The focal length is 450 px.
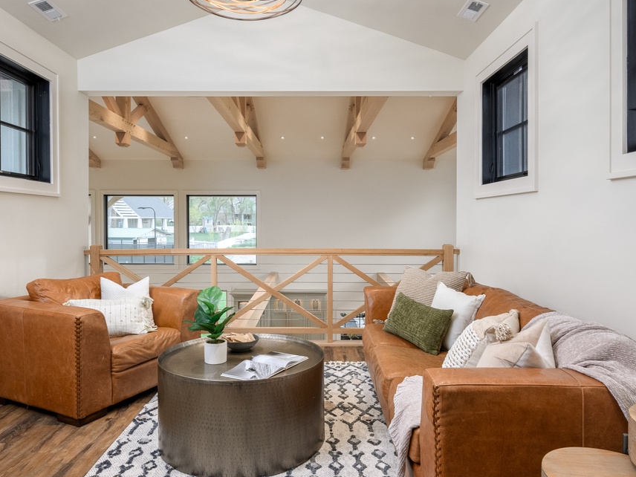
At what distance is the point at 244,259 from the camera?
26.1 feet

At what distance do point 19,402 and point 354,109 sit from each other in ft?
16.2

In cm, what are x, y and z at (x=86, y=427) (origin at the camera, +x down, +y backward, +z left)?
(106, -251, 130)

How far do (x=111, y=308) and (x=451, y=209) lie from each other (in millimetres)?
6159

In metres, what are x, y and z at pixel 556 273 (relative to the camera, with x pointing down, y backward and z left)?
(0.20, -2.52, -1.34)

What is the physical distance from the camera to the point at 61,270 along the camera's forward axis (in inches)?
150

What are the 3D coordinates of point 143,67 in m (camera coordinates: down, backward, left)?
(-1.50, -4.06, 1.54)

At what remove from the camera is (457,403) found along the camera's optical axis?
4.34 feet

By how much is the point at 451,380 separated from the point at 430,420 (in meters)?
0.14

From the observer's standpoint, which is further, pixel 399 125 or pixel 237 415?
pixel 399 125

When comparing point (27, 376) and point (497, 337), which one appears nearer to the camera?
point (497, 337)

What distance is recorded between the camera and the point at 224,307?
234 centimetres

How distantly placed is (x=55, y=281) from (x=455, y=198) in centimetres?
642

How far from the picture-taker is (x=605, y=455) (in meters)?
1.18

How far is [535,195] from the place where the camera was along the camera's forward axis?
2.80 m

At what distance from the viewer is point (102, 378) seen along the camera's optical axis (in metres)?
2.62

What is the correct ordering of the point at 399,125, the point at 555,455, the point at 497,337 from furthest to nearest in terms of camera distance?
the point at 399,125
the point at 497,337
the point at 555,455

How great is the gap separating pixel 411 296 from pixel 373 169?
489cm

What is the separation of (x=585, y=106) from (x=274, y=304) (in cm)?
677

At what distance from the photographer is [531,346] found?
1.58 meters

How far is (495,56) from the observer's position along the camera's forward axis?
11.2 feet

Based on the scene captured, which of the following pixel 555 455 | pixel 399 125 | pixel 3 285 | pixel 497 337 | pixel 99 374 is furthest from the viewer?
pixel 399 125

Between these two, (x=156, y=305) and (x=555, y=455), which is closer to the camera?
(x=555, y=455)
